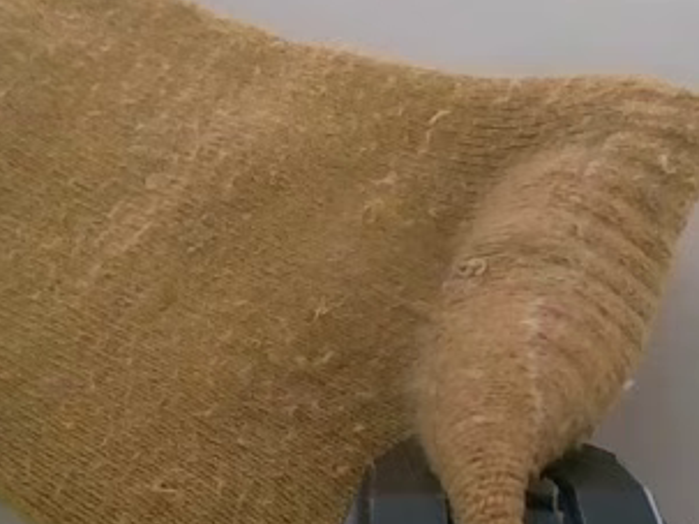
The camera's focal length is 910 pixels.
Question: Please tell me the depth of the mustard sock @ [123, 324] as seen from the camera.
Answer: 11.0 cm

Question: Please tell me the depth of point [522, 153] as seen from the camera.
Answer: 11.5 cm

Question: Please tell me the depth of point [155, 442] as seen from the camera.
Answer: 9.9 cm

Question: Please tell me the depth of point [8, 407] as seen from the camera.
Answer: 10.4 cm

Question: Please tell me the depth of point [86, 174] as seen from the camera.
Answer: 12.9 cm

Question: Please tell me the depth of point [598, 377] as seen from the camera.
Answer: 8.5 cm

